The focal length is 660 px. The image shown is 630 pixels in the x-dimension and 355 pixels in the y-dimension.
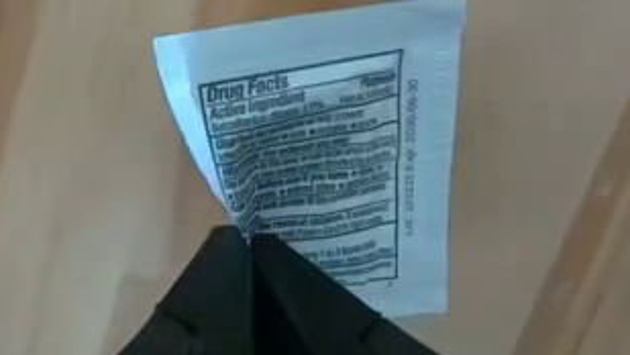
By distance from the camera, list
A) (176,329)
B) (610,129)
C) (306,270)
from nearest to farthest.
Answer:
(176,329)
(306,270)
(610,129)

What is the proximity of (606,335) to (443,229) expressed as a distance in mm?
51

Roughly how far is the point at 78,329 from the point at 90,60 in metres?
0.057

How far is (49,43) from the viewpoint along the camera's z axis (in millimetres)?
109

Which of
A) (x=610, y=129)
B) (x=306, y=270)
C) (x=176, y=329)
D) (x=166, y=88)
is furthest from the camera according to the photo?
(x=610, y=129)

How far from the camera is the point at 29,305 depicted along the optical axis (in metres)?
0.127

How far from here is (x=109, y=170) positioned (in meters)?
0.121

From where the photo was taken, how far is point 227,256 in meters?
0.095

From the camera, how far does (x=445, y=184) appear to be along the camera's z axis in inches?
5.28

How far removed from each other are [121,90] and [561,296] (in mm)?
103

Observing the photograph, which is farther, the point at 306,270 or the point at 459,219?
the point at 459,219

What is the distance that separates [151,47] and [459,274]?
79 mm

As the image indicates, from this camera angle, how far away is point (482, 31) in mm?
127

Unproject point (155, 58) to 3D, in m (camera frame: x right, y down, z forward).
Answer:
(-0.028, -0.021, 0.114)

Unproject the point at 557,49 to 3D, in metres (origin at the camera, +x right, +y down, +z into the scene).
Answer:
(0.044, -0.024, 0.132)

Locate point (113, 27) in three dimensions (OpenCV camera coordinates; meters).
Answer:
(-0.035, -0.026, 0.111)

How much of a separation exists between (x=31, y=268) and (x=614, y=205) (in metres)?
0.119

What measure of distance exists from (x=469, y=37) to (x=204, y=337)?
8.2 cm

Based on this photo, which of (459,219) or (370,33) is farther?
(459,219)

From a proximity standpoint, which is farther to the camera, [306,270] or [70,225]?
[70,225]

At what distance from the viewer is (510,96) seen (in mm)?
133

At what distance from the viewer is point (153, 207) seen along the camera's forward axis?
0.412 ft

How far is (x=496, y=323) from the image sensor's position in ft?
0.502
